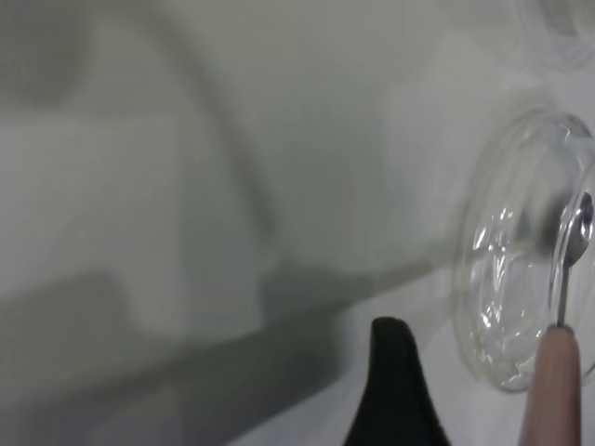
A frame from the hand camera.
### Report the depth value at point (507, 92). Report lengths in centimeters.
16.9 centimeters

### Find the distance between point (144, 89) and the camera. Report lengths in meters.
0.089 meters

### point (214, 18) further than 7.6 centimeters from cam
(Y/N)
Y

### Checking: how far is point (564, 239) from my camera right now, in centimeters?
21.9 centimeters

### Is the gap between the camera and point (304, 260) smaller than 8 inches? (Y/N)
Y

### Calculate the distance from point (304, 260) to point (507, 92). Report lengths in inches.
3.6 inches

